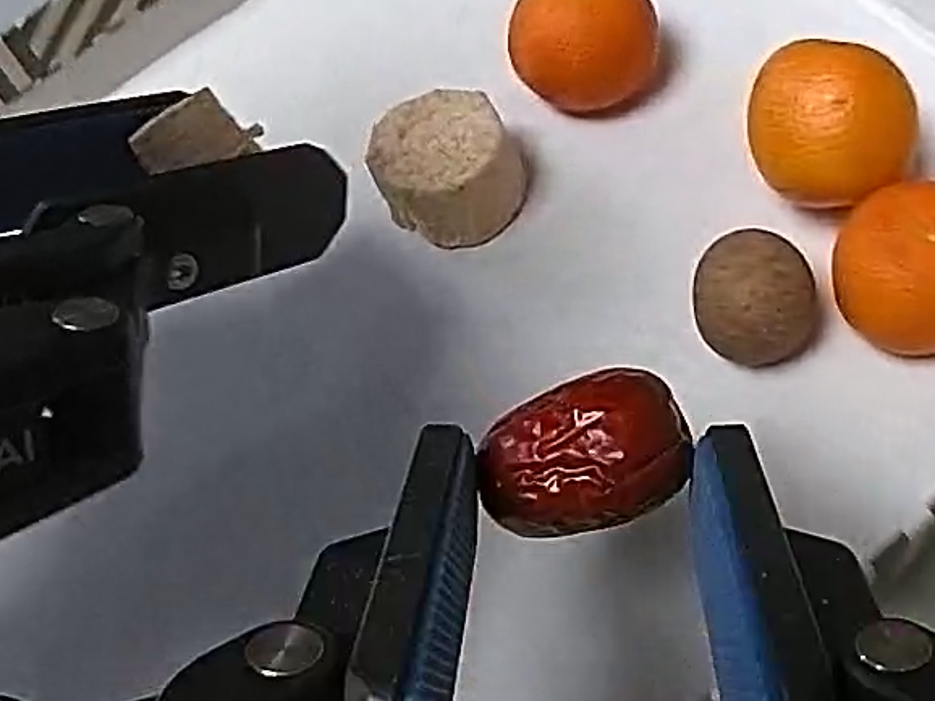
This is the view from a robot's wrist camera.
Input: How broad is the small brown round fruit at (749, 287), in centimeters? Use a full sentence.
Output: To grasp the small brown round fruit at (749, 287), the gripper must open about 2.2cm.
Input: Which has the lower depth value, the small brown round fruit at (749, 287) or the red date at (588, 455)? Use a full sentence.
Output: Of the small brown round fruit at (749, 287) and the red date at (588, 455), the one in front from the camera's view is the red date.
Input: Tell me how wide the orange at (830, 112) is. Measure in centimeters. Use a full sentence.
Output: The true width of the orange at (830, 112) is 3.1cm.
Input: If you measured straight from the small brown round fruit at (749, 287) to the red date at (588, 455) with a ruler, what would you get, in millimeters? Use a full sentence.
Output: The small brown round fruit at (749, 287) and the red date at (588, 455) are 60mm apart.
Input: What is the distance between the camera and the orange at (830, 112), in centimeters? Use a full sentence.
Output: The depth of the orange at (830, 112) is 17.4cm.
